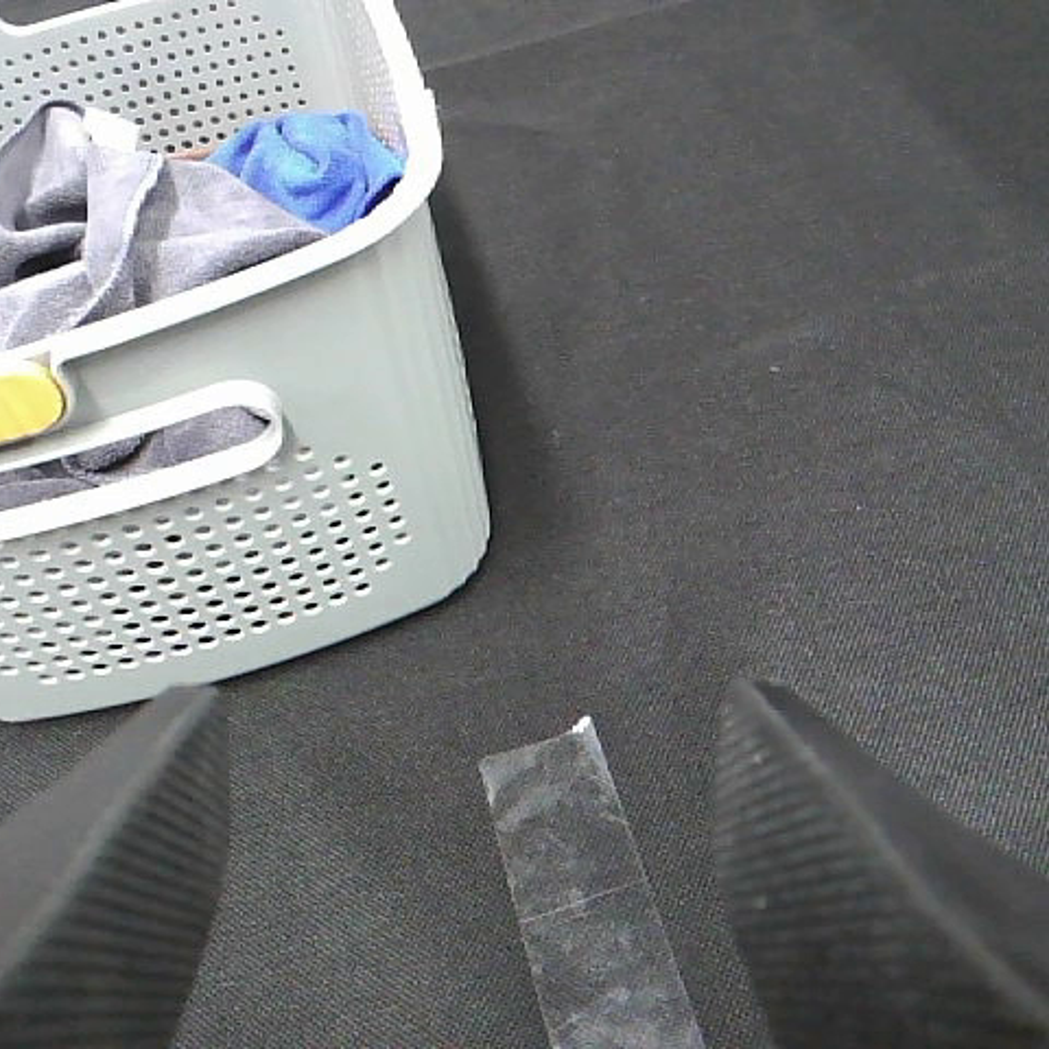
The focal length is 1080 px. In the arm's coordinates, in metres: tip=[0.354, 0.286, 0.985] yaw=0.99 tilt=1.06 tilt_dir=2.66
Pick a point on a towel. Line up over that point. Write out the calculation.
Towel: at (60, 243)
Where the gripper would land: below the picture
Gap right in the picture ≈ -0.202 m
Gap up in the picture ≈ 0.323 m
Picture right, in the arm's axes = (cos(yaw), sin(yaw)) = (cos(0.99), sin(0.99)) = (0.549, 0.836)
Picture up, in the arm's axes = (-sin(yaw), cos(yaw)) = (-0.836, 0.549)
Move = gap right × picture right + gap up × picture up = -0.202 × (0.549, 0.836) + 0.323 × (-0.836, 0.549) = (-0.381, 0.008) m
Target = tip + move = (0.354, 0.286) + (-0.381, 0.008) = (-0.027, 0.294) m
Distance to move = √((-0.381)² + 0.008²) = 0.381 m
Lined up already (within 0.02 m)? 0.381 ≥ 0.02, so no
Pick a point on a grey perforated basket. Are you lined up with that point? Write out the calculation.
Grey perforated basket: at (191, 549)
Where the gripper would land: below the picture
Gap right in the picture ≈ -0.124 m
Gap up in the picture ≈ 0.167 m
Picture right, in the arm's axes = (cos(yaw), sin(yaw)) = (cos(0.99), sin(0.99)) = (0.549, 0.836)
Picture up, in the arm's axes = (-sin(yaw), cos(yaw)) = (-0.836, 0.549)
Move = gap right × picture right + gap up × picture up = -0.124 × (0.549, 0.836) + 0.167 × (-0.836, 0.549) = (-0.208, -0.012) m
Target = tip + move = (0.354, 0.286) + (-0.208, -0.012) = (0.146, 0.274) m
Distance to move = √((-0.208)² + (-0.012)²) = 0.208 m
Lined up (within 0.02 m)? 0.208 ≥ 0.02, so no
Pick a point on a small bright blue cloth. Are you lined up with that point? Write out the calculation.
Small bright blue cloth: at (309, 164)
Where the gripper would land: below the picture
Gap right in the picture ≈ -0.102 m
Gap up in the picture ≈ 0.387 m
Picture right, in the arm's axes = (cos(yaw), sin(yaw)) = (cos(0.99), sin(0.99)) = (0.549, 0.836)
Picture up, in the arm's axes = (-sin(yaw), cos(yaw)) = (-0.836, 0.549)
Move = gap right × picture right + gap up × picture up = -0.102 × (0.549, 0.836) + 0.387 × (-0.836, 0.549) = (-0.380, 0.127) m
Target = tip + move = (0.354, 0.286) + (-0.380, 0.127) = (-0.026, 0.413) m
Distance to move = √((-0.380)² + 0.127²) = 0.401 m
Lined up (within 0.02 m)? 0.401 ≥ 0.02, so no
